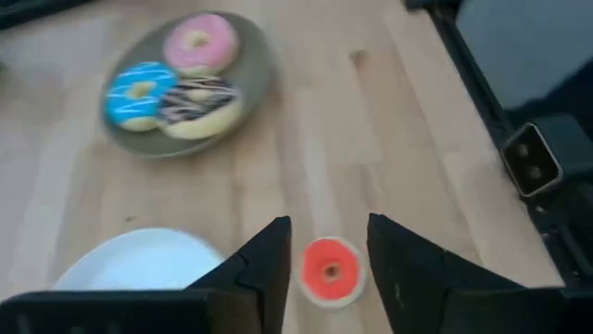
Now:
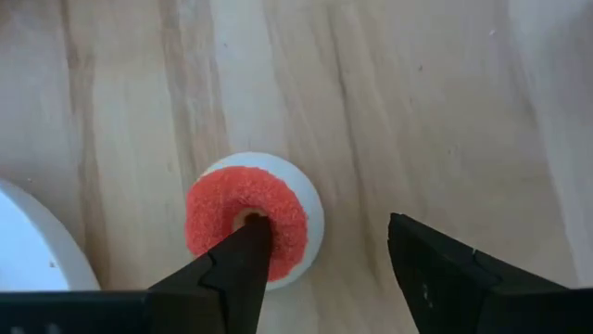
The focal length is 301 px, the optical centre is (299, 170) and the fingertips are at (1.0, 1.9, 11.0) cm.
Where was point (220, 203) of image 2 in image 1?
[316, 259]
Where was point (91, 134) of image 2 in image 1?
[240, 223]
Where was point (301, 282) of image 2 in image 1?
[353, 306]
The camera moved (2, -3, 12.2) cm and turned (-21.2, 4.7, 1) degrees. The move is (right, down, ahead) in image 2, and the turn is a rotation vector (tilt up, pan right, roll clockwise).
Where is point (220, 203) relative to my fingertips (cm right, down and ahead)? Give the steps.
In image 1: (316, 259)
Lens distortion: small
Without the rotation = (316, 259) rotated by (21.2, -4.7, -1) degrees = (291, 145)
Parallax in x = 291 - 220 = 71 px
Pixels from centre = 291 - 299 = -8 px
Depth = (focal length * move right - pixels from centre * move ahead) / parallax = (301 * 2 - (-8) * 12.2) / 71 = (602 - (-97.6)) / 71 = 699.6 / 71 = 9.9 cm
Right of the camera = (x - centre x) * depth / focal length = (220 - 299) * 9.9 / 301 = -2.6 cm
Down from the camera = (y - centre y) * depth / focal length = (203 - 170) * 9.9 / 301 = 1.1 cm
Offset = (right, down, depth) - fingertips = (-2.6, 1.1, 9.9) - (1.0, 1.9, 11.0) = (-3.6, -0.8, -1.1) cm
Between the fingers? maybe
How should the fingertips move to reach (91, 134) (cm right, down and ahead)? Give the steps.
In image 1: (240, 223)
Lens distortion: small
Without the rotation = (240, 223) rotated by (21.2, -4.7, -1) degrees = (213, 111)
Parallax in x = 213 - 91 = 122 px
Pixels from centre = 213 - 299 = -86 px
Depth = (focal length * move right - pixels from centre * move ahead) / parallax = (301 * 2 - (-86) * 12.2) / 122 = (602 - (-1049.2)) / 122 = 1651.2 / 122 = 13.5 cm
Right of the camera = (x - centre x) * depth / focal length = (91 - 299) * 13.5 / 301 = -9.3 cm
Down from the camera = (y - centre y) * depth / focal length = (134 - 170) * 13.5 / 301 = -1.6 cm
Offset = (right, down, depth) - fingertips = (-9.3, -1.6, 13.5) - (1.0, 1.9, 11.0) = (-10.3, -3.5, 2.5) cm
Between the fingers? no
